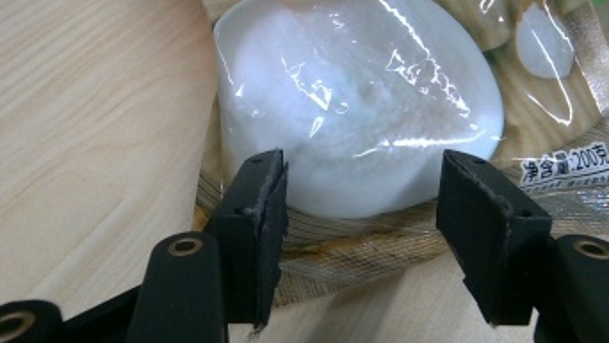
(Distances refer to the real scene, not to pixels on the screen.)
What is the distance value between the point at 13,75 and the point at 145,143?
65 mm

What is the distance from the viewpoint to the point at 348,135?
0.09 m

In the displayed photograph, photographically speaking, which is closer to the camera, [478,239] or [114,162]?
[478,239]

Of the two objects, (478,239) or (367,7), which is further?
(367,7)

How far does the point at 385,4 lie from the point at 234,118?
0.219 ft

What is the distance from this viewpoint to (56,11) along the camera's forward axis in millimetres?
174

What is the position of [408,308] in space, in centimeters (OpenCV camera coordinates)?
(3.2, 4.2, 11.7)

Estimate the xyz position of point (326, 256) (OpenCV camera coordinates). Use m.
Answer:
(0.007, 0.025, 0.115)

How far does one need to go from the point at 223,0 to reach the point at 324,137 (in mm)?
47

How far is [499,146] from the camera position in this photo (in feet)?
0.36

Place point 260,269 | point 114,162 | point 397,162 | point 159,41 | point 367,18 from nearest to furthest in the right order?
point 260,269
point 397,162
point 367,18
point 114,162
point 159,41

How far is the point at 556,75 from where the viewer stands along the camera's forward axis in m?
0.12

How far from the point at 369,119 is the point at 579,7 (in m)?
0.09

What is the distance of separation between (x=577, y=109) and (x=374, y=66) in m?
0.07

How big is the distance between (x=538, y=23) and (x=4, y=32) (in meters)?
0.21

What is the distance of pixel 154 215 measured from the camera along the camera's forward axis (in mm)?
132

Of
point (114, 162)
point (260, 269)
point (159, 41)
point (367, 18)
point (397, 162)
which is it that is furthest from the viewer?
point (159, 41)

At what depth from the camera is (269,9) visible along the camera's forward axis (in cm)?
10.4

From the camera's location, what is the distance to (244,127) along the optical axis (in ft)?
0.31

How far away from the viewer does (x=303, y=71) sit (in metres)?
0.10

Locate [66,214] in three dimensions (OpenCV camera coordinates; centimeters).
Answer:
(-7.8, 1.4, 13.3)

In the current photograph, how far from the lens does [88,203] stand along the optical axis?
134 mm

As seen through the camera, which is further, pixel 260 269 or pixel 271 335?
pixel 271 335
